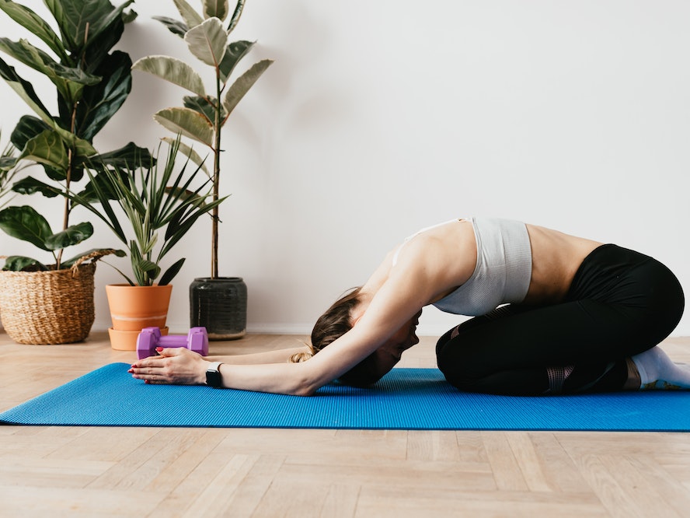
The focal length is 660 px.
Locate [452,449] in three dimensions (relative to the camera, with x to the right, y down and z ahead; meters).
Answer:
(0.23, 0.40, 1.38)

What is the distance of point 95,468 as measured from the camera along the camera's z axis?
49.1 inches

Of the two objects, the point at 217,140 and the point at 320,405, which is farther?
the point at 217,140

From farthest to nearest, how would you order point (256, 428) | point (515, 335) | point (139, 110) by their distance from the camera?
point (139, 110), point (515, 335), point (256, 428)

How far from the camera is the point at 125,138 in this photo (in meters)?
3.67

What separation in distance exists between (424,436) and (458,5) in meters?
2.71

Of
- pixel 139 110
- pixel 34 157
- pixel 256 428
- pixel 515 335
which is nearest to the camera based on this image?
pixel 256 428

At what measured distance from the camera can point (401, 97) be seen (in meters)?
3.54

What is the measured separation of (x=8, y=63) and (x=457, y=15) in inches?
100

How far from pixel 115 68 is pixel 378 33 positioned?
141 cm

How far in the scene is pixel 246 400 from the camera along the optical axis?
180 cm

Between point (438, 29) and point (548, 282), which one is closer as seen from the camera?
point (548, 282)

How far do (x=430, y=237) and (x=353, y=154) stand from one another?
1.91 m

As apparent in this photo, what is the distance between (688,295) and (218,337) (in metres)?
2.45

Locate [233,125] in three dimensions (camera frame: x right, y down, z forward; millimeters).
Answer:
(-616, -736, 3617)

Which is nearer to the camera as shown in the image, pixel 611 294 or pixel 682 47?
pixel 611 294

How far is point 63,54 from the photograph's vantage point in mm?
3274

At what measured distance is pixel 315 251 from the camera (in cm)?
359

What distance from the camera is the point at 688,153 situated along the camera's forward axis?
346 centimetres

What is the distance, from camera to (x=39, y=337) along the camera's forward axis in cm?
310

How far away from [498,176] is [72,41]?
7.50ft

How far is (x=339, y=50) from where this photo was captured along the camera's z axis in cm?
356

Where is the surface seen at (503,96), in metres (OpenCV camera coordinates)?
(0.85, -0.86, 3.50)
